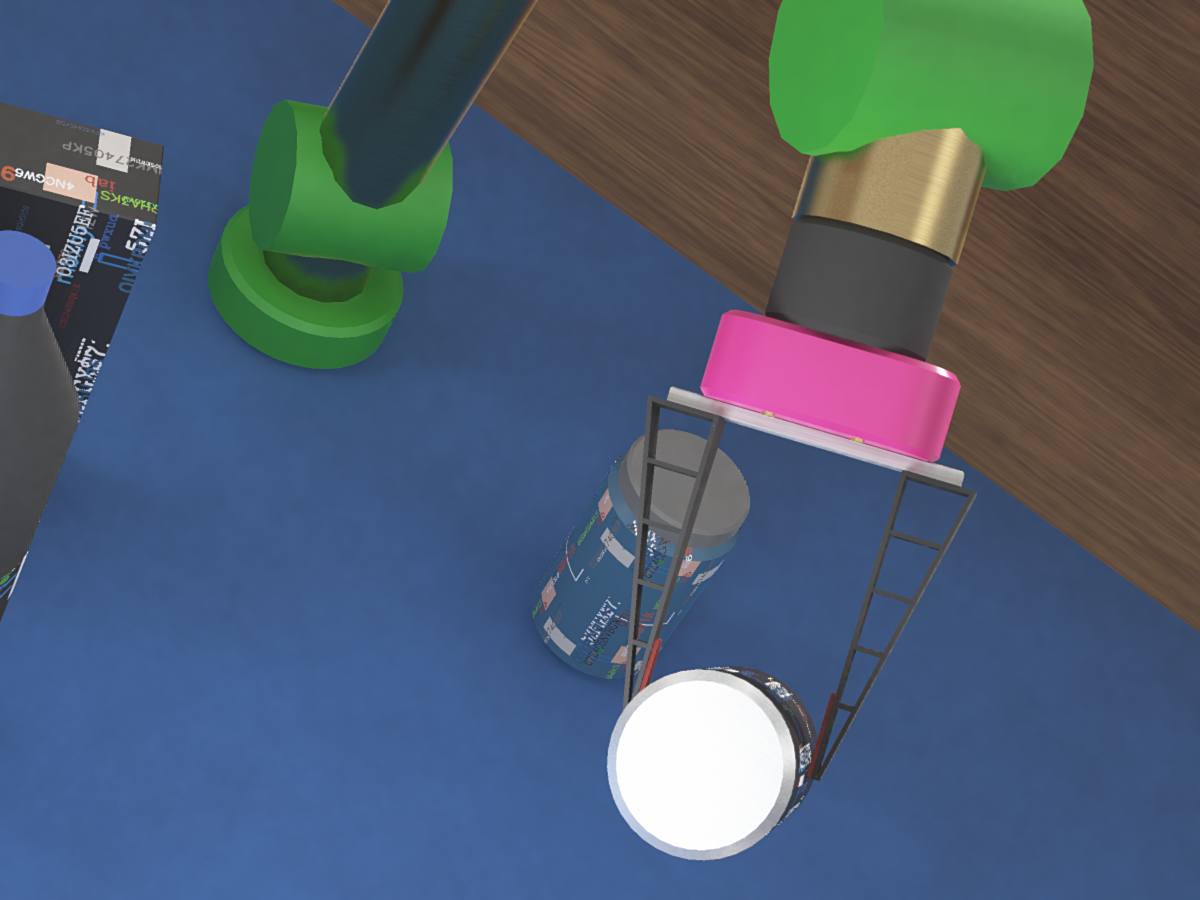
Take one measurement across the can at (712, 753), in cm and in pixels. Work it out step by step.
Actual span ≈ 6.6 cm
Edges: (712, 668), (712, 859)
Apparent span = 859 − 668 = 191 px
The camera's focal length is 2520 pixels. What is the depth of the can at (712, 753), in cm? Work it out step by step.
Distance from the camera = focal length × actual span ÷ apparent span = 2520 × 6.6 ÷ 191 = 87.1 cm
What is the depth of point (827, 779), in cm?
139.1
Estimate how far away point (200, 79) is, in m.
1.559
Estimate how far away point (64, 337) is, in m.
1.184
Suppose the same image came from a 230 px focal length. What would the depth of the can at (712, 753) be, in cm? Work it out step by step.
Distance from the camera = focal length × actual span ÷ apparent span = 230 × 6.6 ÷ 191 = 7.9 cm
